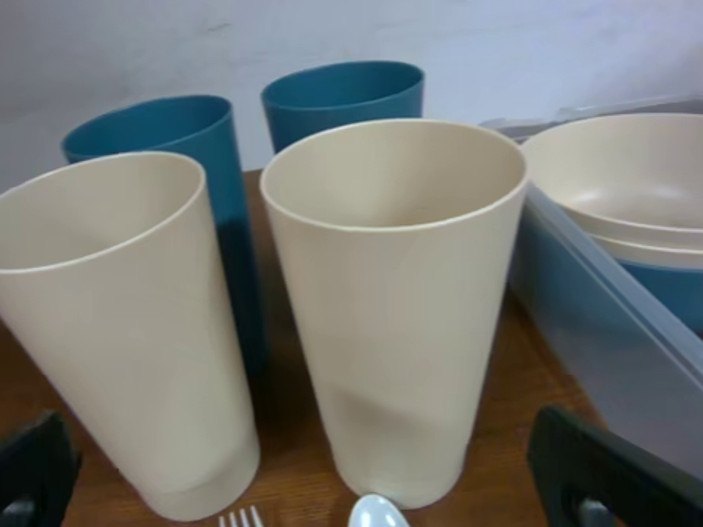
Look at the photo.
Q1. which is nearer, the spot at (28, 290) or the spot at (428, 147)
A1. Going with the spot at (28, 290).

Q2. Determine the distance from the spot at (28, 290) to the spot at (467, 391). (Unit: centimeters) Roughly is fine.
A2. 16 cm or so.

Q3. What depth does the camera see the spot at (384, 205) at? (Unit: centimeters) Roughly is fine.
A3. Looks like 22 cm.

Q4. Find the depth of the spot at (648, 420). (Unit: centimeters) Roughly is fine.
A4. It's roughly 22 cm from the lens.

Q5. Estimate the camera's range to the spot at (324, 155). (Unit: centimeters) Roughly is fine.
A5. Its depth is about 20 cm.

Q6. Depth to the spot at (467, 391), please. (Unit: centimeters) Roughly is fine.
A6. Maybe 19 cm.

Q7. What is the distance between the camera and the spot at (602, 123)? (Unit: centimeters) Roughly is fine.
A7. That's 38 cm.

